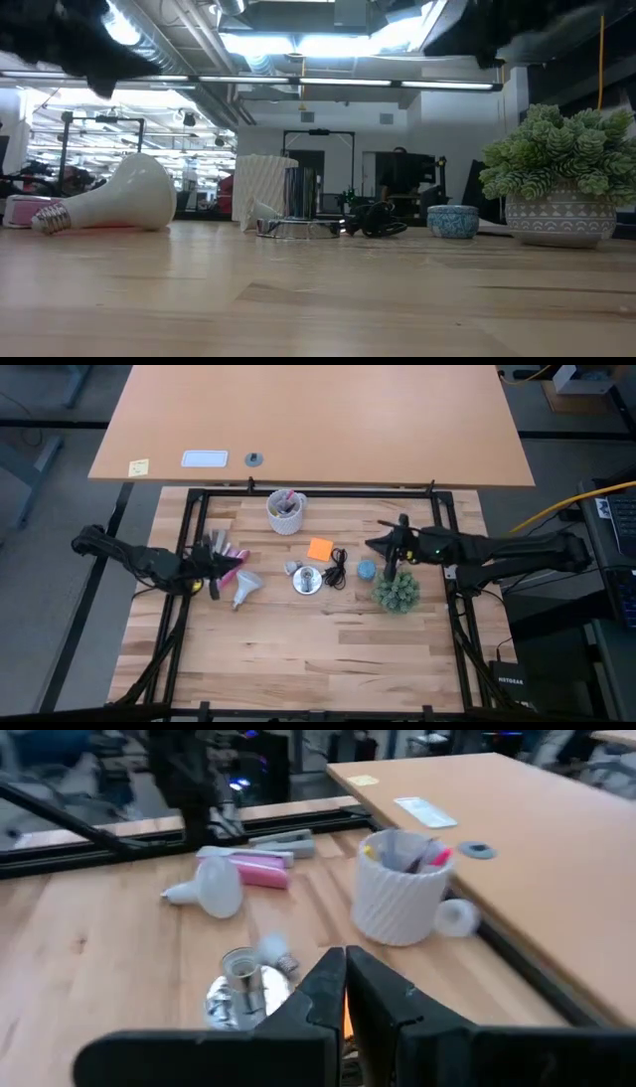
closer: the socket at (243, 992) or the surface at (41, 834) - The socket at (243, 992)
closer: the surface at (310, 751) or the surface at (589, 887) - The surface at (589, 887)
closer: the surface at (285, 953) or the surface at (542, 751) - The surface at (285, 953)
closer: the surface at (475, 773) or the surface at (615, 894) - The surface at (615, 894)
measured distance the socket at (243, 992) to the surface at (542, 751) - 3.354 metres
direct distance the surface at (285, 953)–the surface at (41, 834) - 0.633 metres
